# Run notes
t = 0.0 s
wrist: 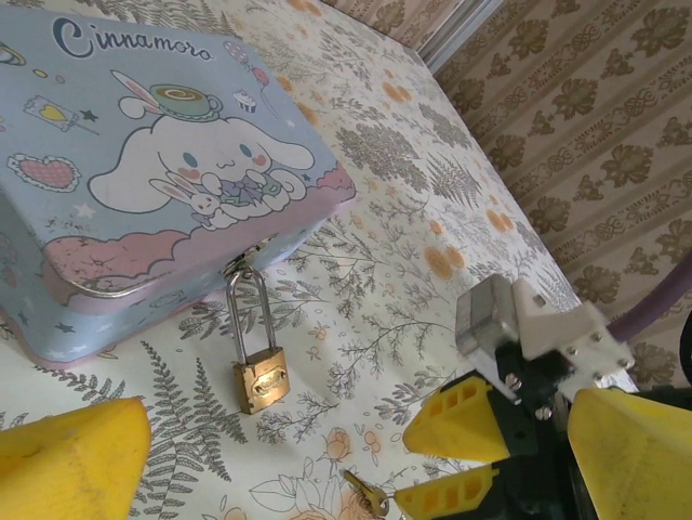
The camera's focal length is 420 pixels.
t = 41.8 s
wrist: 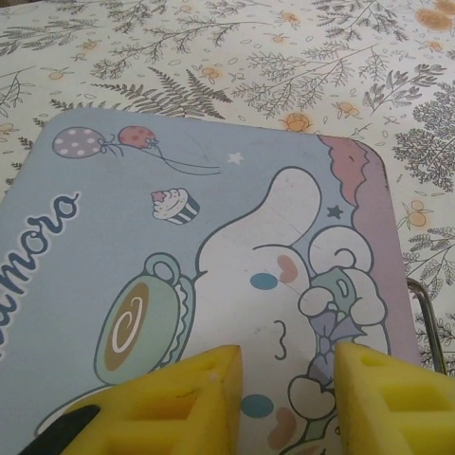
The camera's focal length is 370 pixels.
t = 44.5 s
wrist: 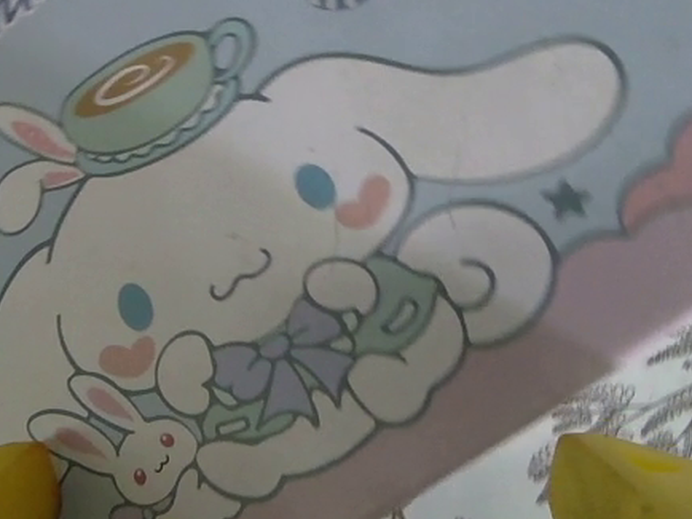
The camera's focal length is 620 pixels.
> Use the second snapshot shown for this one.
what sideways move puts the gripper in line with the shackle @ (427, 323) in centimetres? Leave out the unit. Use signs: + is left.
-7.2
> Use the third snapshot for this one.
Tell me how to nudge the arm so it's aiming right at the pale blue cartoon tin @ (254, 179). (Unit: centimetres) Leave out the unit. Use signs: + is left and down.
(+0.7, -3.9)
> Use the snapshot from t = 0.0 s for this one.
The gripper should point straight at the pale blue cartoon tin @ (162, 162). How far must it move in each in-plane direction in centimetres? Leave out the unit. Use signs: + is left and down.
(+8.0, -3.2)
